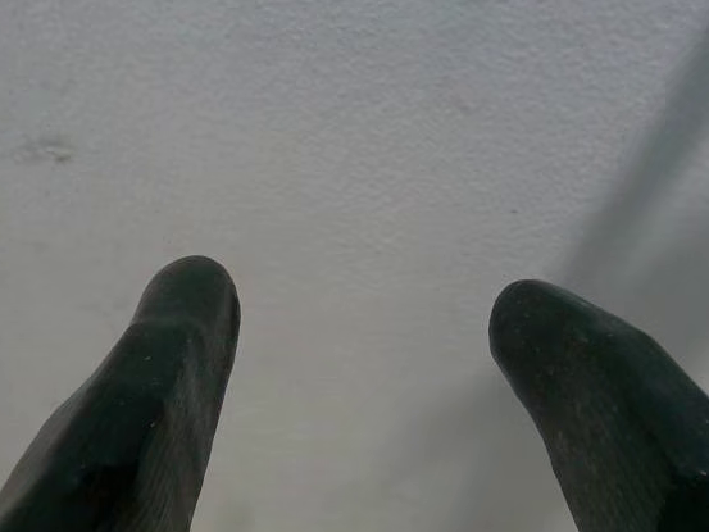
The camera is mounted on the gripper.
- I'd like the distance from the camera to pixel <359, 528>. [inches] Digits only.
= 19.9
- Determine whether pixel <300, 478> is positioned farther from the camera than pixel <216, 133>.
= Yes.
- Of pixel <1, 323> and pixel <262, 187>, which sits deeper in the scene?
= pixel <1, 323>
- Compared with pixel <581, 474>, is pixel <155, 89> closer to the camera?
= No.
